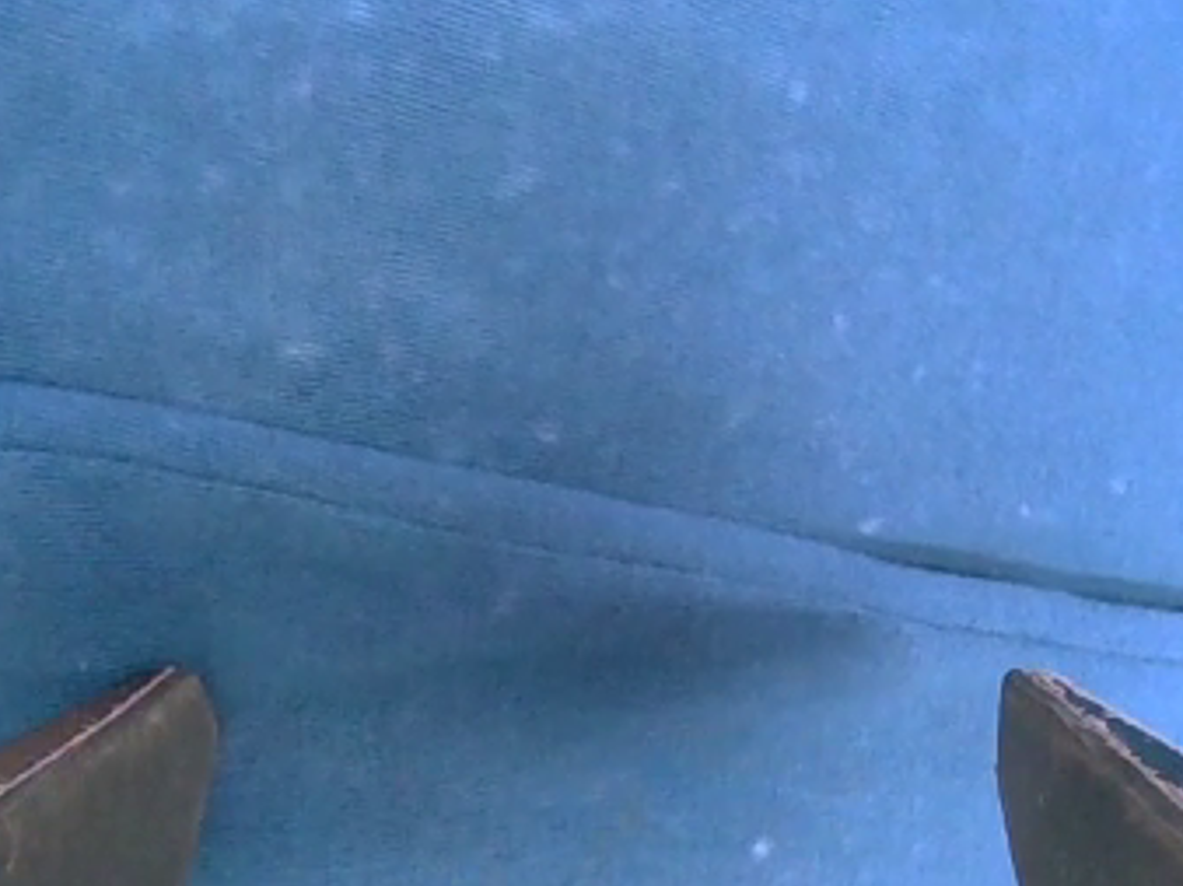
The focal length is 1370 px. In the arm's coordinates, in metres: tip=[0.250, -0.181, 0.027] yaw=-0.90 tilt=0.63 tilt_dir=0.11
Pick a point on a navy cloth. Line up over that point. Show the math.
Navy cloth: at (512, 201)
Going straight down, the gripper lands at: (554, 649)
Gap right in the image ~ -0.003 m
Gap up in the image ~ 0.052 m
Image right, in the arm's axes = (cos(yaw), sin(yaw)) = (cos(-0.90), sin(-0.90)) = (0.622, -0.783)
Image up, in the arm's axes = (-sin(yaw), cos(yaw)) = (0.783, 0.622)
Move = gap right * image right + gap up * image up = -0.003 * (0.622, -0.783) + 0.052 * (0.783, 0.622) = (0.039, 0.035) m
Target = tip + move = (0.250, -0.181) + (0.039, 0.035) = (0.289, -0.146) m
Length of the move = sqrt(0.039**2 + 0.035**2) = 0.052 m
Lined up already (within 0.02 m)? 0.052 >= 0.02, so no
